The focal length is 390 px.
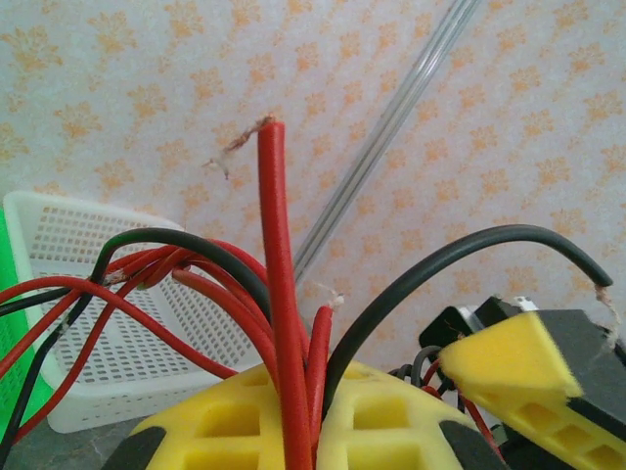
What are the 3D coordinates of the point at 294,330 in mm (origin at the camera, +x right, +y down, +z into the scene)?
(-2, 15, 60)

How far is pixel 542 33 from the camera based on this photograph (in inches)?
27.80

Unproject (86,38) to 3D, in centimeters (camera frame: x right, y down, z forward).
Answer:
(-27.3, -24.3, 46.9)

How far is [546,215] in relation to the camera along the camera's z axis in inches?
26.01

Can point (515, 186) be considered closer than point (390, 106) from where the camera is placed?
Yes

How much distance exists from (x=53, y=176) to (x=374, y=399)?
0.603 metres

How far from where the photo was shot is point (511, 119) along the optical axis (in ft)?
2.361

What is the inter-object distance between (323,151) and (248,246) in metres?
0.262

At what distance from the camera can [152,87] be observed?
545mm

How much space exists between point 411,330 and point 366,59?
1.788ft

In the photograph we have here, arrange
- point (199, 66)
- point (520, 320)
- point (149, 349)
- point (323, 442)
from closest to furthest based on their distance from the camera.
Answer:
point (323, 442) → point (520, 320) → point (149, 349) → point (199, 66)

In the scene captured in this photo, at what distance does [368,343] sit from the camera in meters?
0.837

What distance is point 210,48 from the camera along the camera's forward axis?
56.3 centimetres

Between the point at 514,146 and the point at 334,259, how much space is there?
1.469ft

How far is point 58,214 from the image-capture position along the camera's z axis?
0.546 meters

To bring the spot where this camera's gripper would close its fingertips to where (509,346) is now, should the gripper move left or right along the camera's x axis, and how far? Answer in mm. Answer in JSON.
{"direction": "right", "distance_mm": 67}

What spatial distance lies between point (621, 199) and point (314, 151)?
0.535m

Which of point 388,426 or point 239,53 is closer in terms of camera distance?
point 388,426

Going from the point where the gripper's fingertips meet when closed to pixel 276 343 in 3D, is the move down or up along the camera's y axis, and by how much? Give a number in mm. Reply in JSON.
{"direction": "up", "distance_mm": 18}

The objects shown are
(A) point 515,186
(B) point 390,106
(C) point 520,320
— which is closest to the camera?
(C) point 520,320

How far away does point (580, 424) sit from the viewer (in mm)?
115

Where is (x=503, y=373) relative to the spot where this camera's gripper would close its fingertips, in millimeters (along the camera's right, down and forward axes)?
(62, 10, 30)

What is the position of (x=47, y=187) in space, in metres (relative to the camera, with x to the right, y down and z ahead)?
(-0.367, -0.068, 0.537)

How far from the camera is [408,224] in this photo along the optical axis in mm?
821

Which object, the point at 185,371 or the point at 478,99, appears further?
the point at 478,99

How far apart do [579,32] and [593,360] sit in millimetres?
771

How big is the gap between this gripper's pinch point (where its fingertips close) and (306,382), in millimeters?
25
